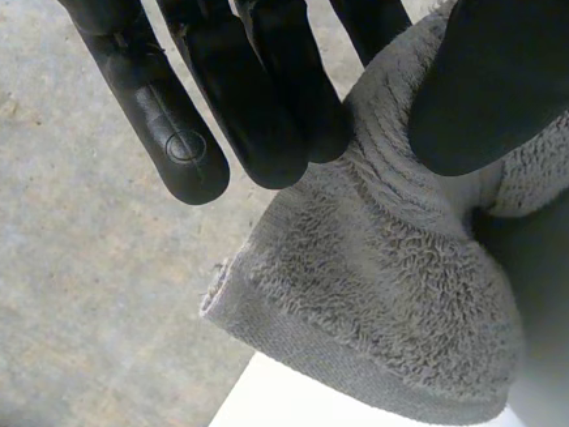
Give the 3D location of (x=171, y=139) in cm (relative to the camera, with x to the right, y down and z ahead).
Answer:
(-2.6, -1.7, 12.1)

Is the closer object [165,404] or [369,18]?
[369,18]

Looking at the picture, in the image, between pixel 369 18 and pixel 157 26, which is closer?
pixel 369 18

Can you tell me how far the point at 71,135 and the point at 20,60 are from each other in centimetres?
10.0

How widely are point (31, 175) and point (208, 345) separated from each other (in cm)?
29.6

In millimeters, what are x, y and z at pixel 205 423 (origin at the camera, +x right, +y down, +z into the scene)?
(-102, 274, 690)

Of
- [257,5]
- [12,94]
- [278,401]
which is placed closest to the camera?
[257,5]

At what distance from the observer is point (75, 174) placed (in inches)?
24.95

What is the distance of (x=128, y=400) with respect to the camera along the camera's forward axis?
0.671 metres

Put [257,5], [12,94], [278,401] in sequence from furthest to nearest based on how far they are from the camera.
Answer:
[12,94]
[278,401]
[257,5]

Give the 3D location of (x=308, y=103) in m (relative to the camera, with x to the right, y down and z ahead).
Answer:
(0.006, -0.028, 0.129)

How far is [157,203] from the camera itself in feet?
2.138

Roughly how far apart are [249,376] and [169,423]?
0.423 ft

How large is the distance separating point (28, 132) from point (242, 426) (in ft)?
1.363

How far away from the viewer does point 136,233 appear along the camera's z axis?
65.2cm

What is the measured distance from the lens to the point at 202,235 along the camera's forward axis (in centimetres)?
66.5

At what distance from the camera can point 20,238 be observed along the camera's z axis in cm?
63.2

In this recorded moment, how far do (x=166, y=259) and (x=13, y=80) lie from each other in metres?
0.271

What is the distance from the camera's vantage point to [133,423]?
675 millimetres

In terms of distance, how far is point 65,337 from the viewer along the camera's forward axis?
0.651 m

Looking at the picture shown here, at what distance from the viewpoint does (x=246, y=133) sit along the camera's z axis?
0.407 ft

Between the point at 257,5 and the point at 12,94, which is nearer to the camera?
the point at 257,5

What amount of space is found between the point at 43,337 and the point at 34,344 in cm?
1.2
